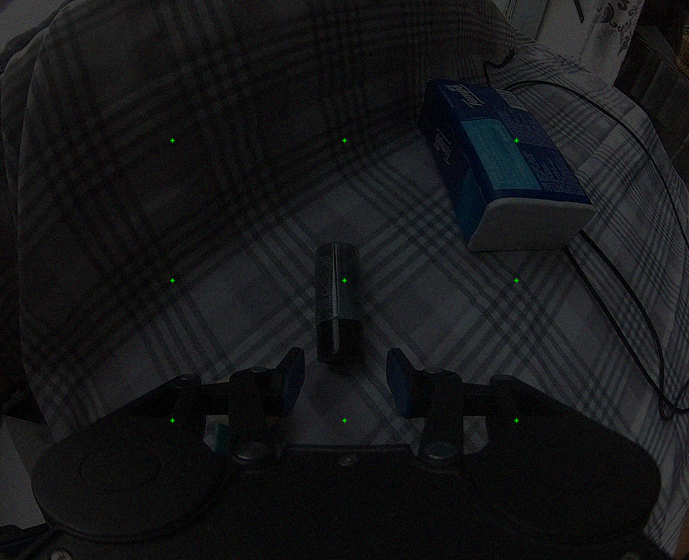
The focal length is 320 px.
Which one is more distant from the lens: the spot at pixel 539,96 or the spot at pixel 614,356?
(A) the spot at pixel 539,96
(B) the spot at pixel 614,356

A

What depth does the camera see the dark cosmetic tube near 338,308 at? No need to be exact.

7 inches.

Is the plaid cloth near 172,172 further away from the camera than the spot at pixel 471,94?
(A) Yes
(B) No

B

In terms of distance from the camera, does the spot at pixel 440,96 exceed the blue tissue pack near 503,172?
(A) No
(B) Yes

B

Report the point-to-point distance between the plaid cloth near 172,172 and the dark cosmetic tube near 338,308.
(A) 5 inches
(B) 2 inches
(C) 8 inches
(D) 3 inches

A

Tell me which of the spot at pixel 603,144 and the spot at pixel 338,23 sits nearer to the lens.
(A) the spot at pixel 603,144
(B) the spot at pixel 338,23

B

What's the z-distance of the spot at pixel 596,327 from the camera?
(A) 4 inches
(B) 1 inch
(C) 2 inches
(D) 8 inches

D

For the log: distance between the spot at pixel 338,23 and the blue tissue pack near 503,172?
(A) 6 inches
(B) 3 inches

A

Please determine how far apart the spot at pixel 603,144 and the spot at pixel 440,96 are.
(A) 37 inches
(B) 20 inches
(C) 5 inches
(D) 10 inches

D

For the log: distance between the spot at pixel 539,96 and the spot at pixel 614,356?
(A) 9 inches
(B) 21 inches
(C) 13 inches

C

